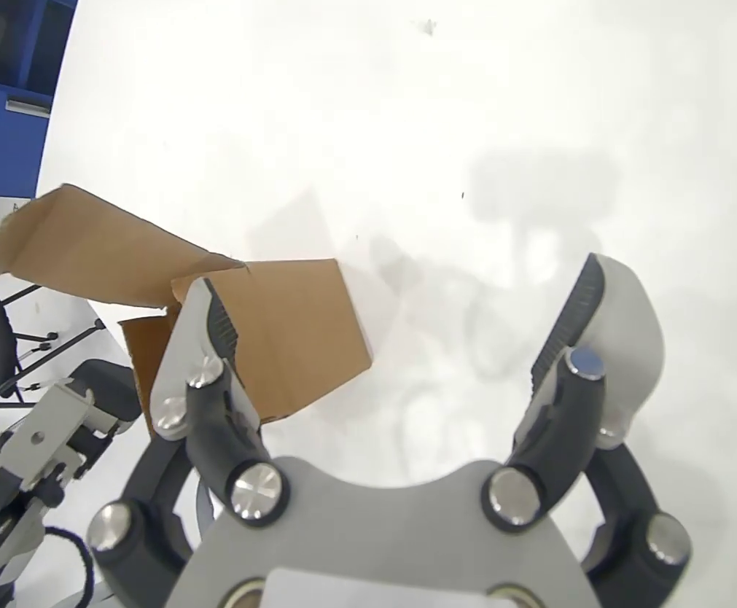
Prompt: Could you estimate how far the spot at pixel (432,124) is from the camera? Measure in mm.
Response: 195

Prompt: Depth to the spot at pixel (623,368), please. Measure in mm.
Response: 79

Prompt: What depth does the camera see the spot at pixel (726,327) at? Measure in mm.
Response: 146

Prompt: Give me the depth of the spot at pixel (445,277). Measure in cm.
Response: 20.7

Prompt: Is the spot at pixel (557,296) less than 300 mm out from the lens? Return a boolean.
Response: True

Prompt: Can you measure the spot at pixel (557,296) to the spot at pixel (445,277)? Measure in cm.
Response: 6.0

